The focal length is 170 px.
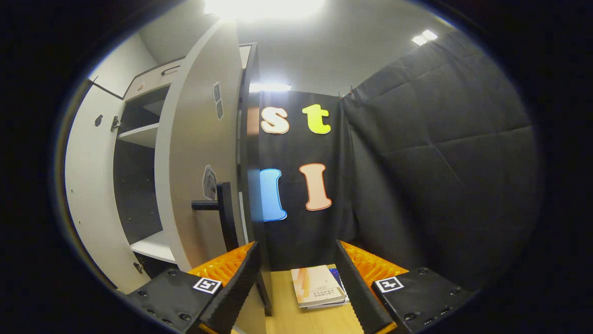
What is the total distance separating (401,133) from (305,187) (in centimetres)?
65.2

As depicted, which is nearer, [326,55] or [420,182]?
[420,182]

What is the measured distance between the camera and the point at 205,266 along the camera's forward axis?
83mm

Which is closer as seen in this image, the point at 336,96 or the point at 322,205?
the point at 322,205

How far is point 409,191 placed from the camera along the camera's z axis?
0.635m

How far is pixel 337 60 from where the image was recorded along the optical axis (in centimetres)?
135.5

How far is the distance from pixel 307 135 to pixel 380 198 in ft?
2.100

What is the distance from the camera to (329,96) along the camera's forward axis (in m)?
1.205

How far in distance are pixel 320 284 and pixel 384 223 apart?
1.674 ft

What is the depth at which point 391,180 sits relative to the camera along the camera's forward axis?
75.6cm

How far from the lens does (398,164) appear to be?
710 millimetres

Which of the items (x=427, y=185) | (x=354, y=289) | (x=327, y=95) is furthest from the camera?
(x=327, y=95)

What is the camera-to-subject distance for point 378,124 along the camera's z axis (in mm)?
834

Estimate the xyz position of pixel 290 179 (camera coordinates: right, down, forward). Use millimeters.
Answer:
(-37, 83, 937)

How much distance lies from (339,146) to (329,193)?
382 mm

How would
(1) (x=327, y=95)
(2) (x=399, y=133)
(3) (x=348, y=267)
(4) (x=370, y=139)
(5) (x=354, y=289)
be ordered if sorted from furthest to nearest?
(1) (x=327, y=95) > (4) (x=370, y=139) > (2) (x=399, y=133) > (3) (x=348, y=267) > (5) (x=354, y=289)

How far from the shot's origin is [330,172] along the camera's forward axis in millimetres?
1053

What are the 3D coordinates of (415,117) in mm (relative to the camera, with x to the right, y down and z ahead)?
(566, -281, 581)

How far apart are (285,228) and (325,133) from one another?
0.763 meters

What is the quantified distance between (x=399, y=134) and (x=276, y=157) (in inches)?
27.56

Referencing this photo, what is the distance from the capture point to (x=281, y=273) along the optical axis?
76.8cm

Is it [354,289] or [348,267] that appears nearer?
[354,289]

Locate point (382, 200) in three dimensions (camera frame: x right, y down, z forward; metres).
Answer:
(0.489, 0.207, 0.800)
